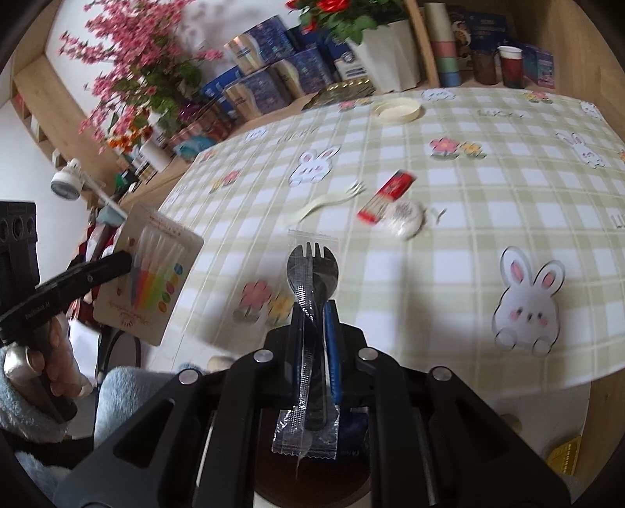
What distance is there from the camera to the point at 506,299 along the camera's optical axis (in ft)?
0.493

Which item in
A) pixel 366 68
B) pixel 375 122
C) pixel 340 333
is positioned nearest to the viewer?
pixel 340 333

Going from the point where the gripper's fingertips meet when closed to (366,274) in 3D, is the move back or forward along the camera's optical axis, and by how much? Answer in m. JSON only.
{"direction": "forward", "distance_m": 0.095}

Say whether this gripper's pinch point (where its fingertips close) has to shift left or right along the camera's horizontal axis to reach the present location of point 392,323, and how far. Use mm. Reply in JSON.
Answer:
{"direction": "right", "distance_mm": 65}

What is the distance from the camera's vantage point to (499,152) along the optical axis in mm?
232

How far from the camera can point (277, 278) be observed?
0.266 m

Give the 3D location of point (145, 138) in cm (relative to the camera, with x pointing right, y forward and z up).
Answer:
(-86.7, 92.3, 57.7)

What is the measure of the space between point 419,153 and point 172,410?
352 mm

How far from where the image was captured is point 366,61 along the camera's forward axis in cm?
44.2

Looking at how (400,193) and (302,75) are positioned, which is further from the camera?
(302,75)

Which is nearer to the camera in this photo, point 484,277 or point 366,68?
point 484,277

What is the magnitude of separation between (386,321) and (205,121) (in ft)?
2.853

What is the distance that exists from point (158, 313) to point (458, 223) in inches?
11.48

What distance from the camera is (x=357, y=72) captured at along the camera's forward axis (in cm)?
64.7

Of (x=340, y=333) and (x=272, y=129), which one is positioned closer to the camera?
(x=340, y=333)

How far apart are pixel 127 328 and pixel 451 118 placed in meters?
0.508

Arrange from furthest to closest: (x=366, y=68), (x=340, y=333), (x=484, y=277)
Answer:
(x=366, y=68) > (x=484, y=277) > (x=340, y=333)

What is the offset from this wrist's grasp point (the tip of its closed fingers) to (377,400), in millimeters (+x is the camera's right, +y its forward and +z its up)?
(18, -70, -8)

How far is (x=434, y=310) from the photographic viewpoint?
0.177 metres

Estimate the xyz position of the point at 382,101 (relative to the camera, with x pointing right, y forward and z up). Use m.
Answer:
(0.147, 0.424, 0.316)

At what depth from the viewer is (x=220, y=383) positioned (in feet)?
0.230

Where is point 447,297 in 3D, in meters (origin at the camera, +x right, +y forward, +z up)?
(0.113, 0.178, -0.040)

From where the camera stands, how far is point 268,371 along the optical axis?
0.241ft

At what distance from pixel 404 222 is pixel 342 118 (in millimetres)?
326

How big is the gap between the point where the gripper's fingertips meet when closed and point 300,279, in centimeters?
2.2

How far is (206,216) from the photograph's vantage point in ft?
1.401

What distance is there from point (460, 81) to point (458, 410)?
683 mm
